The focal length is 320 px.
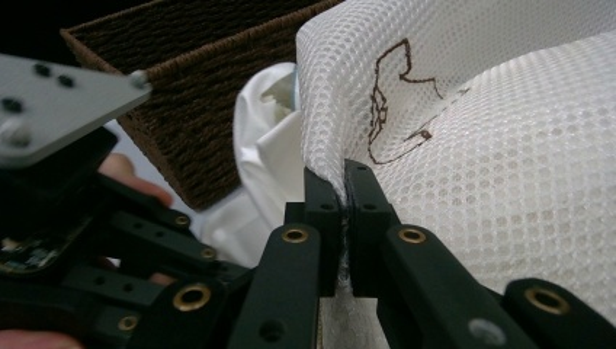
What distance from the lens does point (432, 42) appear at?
0.151 m

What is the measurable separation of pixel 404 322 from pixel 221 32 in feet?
1.641

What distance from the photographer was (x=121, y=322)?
10.5 cm

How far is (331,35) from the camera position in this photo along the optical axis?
11.9cm

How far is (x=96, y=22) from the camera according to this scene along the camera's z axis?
376 millimetres

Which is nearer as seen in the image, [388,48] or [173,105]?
[388,48]

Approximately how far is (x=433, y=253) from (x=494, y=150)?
8.6cm

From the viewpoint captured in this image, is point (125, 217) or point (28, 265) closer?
point (28, 265)

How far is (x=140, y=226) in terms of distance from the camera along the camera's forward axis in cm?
13.6

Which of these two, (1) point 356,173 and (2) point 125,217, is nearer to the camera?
(1) point 356,173

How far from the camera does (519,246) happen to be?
0.107 metres

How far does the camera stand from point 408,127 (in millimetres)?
161

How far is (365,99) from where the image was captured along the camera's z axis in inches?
5.14

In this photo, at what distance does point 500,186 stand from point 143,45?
452 millimetres

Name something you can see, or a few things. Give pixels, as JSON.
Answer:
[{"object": "white mesh bag", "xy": [509, 146]}]

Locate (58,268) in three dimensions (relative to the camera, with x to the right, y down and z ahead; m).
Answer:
(-0.083, 0.031, 0.105)

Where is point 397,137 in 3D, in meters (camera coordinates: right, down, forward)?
(0.045, -0.018, 0.157)
